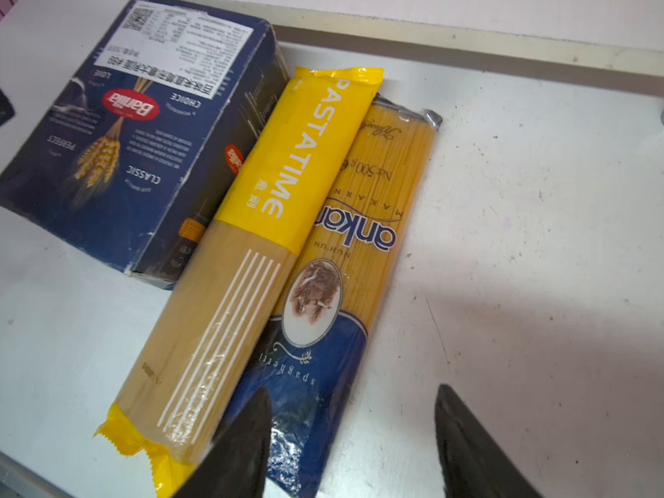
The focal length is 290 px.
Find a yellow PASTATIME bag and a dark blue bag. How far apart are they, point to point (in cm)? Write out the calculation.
Yellow PASTATIME bag: at (263, 227), depth ≈ 21.0 cm
Dark blue bag: at (354, 227), depth ≈ 21.9 cm
Difference across the image ≈ 6.5 cm
Depth difference = 21.9 - 21.0 = 0.9 cm
Straight-line distance = sqrt(difference across the image^2 + depth difference^2) = sqrt(6.5^2 + 0.9^2) = 6.6 cm
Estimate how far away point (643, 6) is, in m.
0.208
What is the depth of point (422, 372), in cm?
20.3
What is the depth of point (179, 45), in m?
0.227
